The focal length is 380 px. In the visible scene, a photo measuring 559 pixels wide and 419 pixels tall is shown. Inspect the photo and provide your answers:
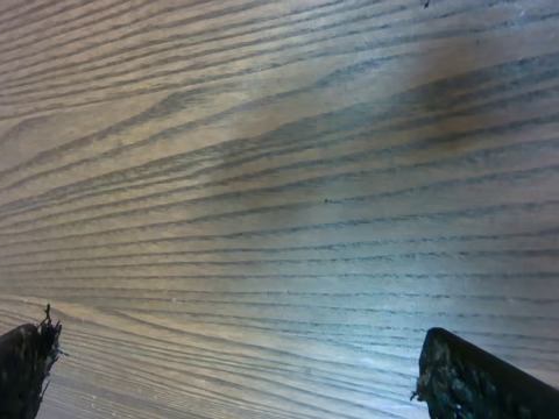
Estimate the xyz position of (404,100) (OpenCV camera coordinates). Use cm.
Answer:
(4.2, -3.7, 13.2)

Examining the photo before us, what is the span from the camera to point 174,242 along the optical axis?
18.7 centimetres

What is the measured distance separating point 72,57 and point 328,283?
15.7 centimetres

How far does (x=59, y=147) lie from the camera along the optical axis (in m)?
0.189

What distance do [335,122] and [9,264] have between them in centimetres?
24.2

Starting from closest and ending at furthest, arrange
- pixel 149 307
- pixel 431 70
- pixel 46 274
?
pixel 431 70 < pixel 149 307 < pixel 46 274

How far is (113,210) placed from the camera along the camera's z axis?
193 mm

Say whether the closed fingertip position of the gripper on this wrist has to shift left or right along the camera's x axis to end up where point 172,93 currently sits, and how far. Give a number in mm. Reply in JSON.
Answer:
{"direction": "left", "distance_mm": 35}

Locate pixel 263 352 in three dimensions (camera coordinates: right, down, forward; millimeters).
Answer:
(-8, 74, 195)

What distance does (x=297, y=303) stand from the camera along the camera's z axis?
0.580ft

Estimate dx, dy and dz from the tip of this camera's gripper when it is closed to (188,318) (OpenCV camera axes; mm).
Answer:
(-40, 26, 110)

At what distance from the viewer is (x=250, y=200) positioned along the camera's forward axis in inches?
6.49

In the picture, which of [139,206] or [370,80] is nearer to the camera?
[370,80]

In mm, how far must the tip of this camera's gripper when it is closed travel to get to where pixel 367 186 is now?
80

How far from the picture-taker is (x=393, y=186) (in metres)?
0.144

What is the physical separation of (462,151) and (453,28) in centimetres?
3.9

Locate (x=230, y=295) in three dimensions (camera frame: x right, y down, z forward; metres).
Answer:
(-0.025, 0.043, 0.188)

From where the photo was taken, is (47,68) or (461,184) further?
(47,68)

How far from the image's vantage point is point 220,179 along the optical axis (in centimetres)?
16.6

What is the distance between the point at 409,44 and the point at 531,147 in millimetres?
50

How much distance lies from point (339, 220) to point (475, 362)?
0.267 feet

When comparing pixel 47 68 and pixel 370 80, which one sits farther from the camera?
pixel 47 68

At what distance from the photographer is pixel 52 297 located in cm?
23.9

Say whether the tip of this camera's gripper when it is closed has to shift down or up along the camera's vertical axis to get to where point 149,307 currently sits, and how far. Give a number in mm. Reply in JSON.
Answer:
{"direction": "down", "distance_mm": 23}

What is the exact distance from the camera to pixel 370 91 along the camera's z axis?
0.441ft

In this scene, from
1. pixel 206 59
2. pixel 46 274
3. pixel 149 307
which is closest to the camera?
pixel 206 59

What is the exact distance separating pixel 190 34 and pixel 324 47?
54 millimetres
